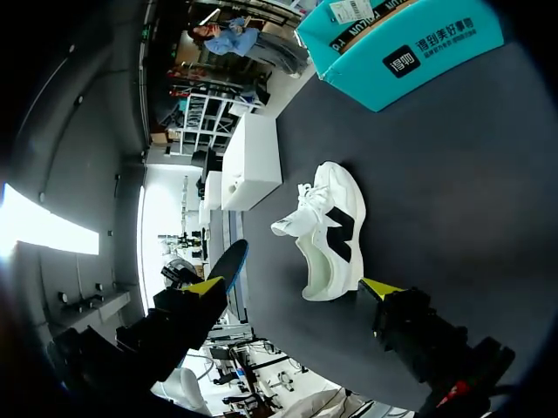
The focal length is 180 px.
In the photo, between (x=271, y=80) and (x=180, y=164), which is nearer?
(x=271, y=80)

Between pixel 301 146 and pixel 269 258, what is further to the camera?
pixel 269 258

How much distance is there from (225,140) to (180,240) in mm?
3762

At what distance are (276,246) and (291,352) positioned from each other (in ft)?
1.411

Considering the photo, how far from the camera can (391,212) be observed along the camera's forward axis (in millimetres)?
299

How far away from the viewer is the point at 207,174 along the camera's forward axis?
130.44 inches

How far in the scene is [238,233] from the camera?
108.7cm

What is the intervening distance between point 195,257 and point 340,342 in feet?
13.977

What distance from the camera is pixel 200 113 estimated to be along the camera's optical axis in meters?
2.969

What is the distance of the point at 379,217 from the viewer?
1.052ft

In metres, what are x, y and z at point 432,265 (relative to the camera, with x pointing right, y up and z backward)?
(0.226, -0.082, -0.224)

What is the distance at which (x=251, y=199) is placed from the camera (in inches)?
29.97

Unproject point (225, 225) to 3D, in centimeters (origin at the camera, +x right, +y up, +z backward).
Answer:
(-55.2, -8.9, -144.4)

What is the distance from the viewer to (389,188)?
30.2cm

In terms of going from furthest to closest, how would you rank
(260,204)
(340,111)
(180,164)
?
(180,164) > (260,204) > (340,111)

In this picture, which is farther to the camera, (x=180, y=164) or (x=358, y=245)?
(x=180, y=164)

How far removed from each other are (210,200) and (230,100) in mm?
2315

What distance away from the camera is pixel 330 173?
1.183 feet

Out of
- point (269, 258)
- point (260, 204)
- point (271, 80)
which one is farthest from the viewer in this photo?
point (271, 80)

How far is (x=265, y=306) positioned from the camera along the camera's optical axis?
753mm

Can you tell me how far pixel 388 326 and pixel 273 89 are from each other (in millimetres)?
3434

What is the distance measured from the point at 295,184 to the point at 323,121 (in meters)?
0.214

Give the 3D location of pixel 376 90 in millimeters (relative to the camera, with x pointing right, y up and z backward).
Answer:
(152, 225, -250)
